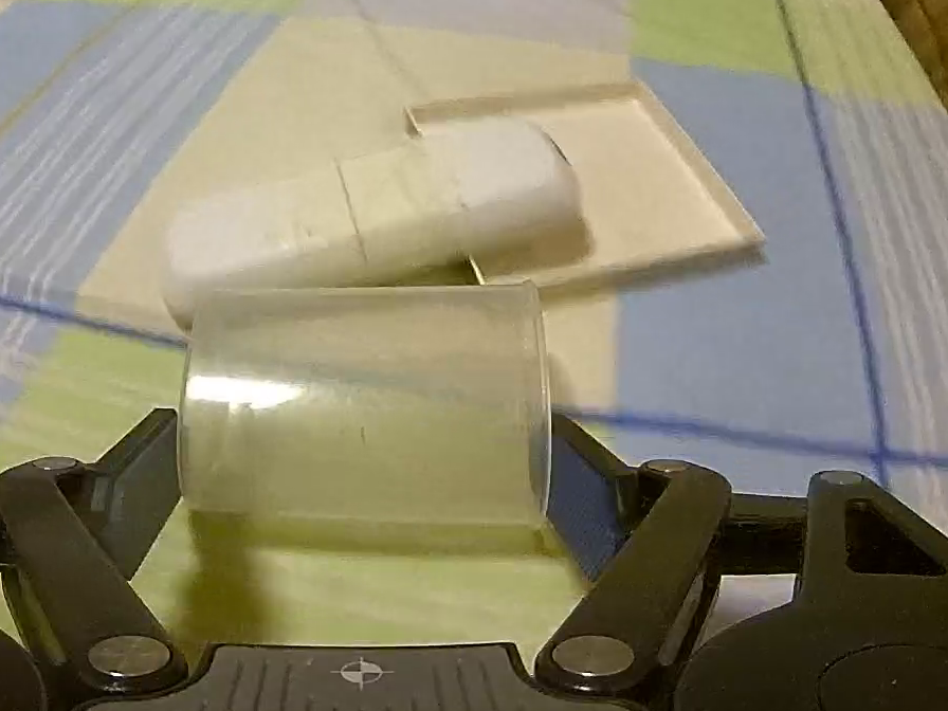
Prompt: Which side of the translucent plastic cup would you tap to send it away from the middle of the picture, left or right?
Response: right

Prompt: To keep the translucent plastic cup in view, which half of the photo should you cover, the right or left?
Response: right

